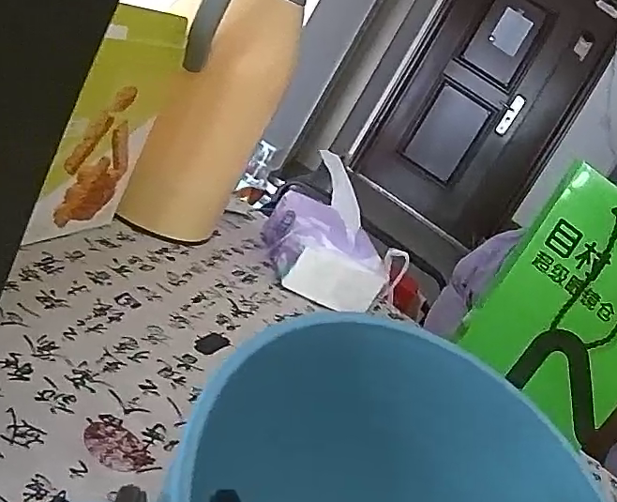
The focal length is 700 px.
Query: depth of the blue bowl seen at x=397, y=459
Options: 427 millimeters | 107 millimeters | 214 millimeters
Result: 214 millimeters
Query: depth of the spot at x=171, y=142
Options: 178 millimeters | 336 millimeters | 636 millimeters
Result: 636 millimeters
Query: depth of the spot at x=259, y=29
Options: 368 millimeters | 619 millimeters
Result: 619 millimeters
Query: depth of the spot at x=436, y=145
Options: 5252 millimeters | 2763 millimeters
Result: 5252 millimeters
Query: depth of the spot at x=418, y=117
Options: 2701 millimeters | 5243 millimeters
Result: 5243 millimeters
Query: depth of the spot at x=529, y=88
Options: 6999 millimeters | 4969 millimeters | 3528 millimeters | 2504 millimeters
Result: 4969 millimeters
